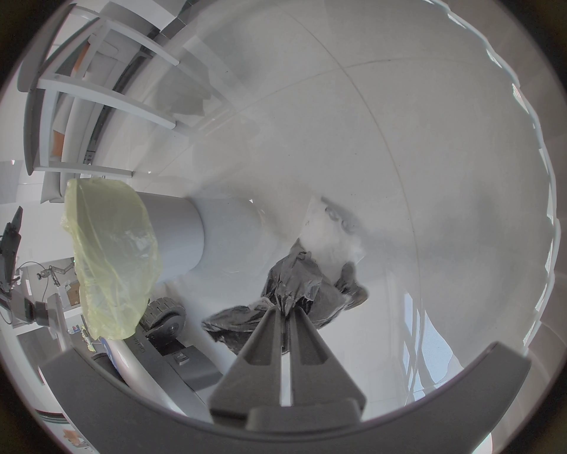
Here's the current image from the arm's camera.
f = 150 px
- Do you think the point at (219, 155) or the point at (355, 309) is closer to the camera?
- The point at (355, 309)
- Do you think the point at (262, 156) or the point at (155, 301) is closer to the camera?
- The point at (262, 156)
- Do you think the point at (222, 91) or the point at (297, 117) is closer to the camera?
- The point at (297, 117)
- How far does the camera sit from the point at (345, 168)?
- 0.224 m
- Using depth, how far is the point at (297, 117) from the point at (355, 309)?
- 0.357 m
